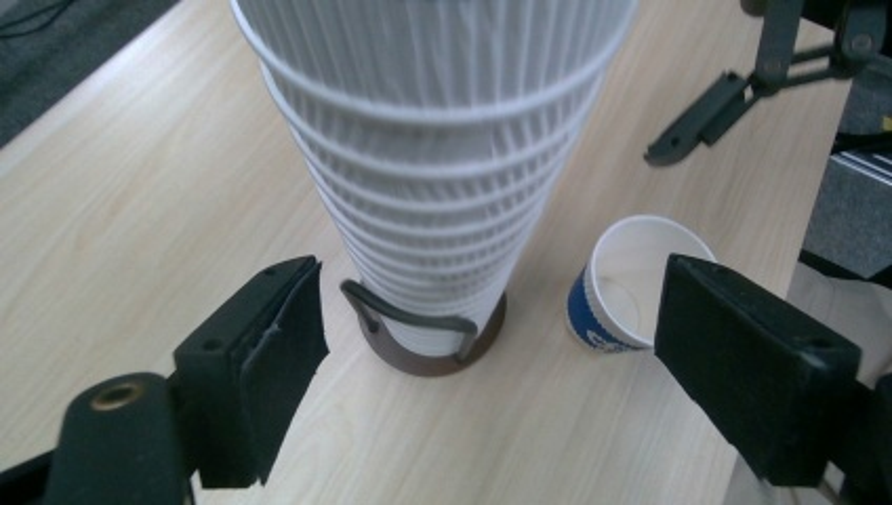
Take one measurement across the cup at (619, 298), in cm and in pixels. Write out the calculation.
Actual size ≈ 9.6 cm
Endpoints: (587, 344), (675, 223)
Apparent size = √((675 - 587)² + (344 - 223)²) = 150 px
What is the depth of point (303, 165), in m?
0.377
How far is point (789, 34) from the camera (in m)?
0.152
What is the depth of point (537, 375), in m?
0.327
